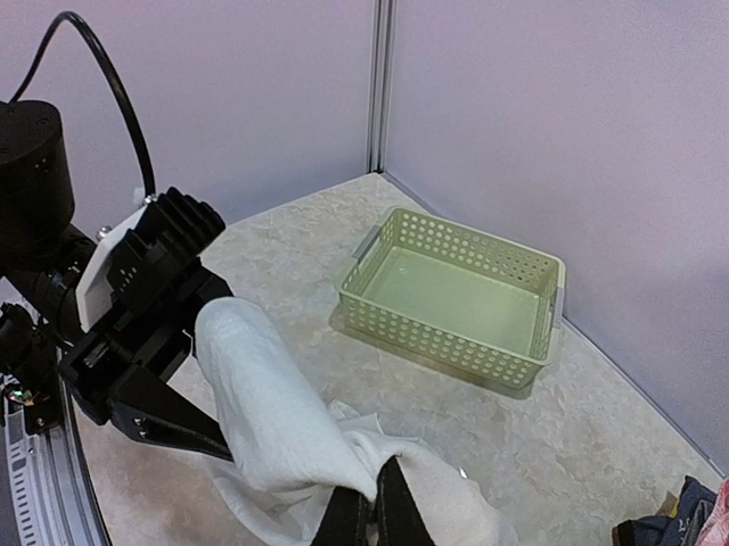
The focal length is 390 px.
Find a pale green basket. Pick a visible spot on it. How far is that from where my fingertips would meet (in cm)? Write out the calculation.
Where the fingertips would meet: at (371, 471), depth ≈ 9.3 cm
Pale green basket: at (457, 295), depth ≈ 60.0 cm
Ahead = object depth - fingertip depth = 60.0 - 9.3 = 50.7 cm
Right of the fingertips ≈ 14.1 cm
Down from the fingertips ≈ -1.5 cm
Distance = sqrt(ahead^2 + right^2 + down^2) = sqrt(50.7^2 + 14.1^2 + (-1.5)^2) = 52.6 cm
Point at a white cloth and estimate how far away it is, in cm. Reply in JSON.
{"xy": [292, 454], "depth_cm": 8.0}
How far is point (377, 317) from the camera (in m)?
0.502
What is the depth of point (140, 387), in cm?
14.7
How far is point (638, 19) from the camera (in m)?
0.308
